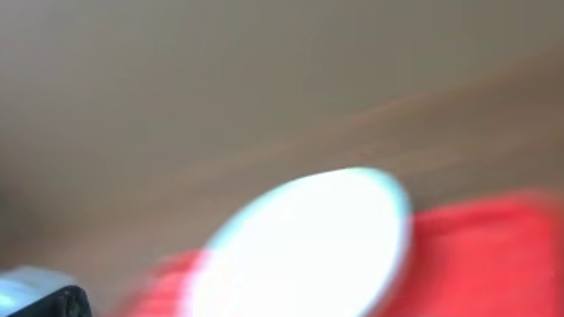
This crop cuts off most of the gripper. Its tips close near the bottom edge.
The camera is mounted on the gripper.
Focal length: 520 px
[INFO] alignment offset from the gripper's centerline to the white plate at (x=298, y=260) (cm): left 3.9 / down 22.5
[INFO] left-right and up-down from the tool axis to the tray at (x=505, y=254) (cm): right 10.8 / down 15.1
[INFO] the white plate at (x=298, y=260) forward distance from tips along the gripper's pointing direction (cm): 28.7
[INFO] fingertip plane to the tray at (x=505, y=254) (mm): 205
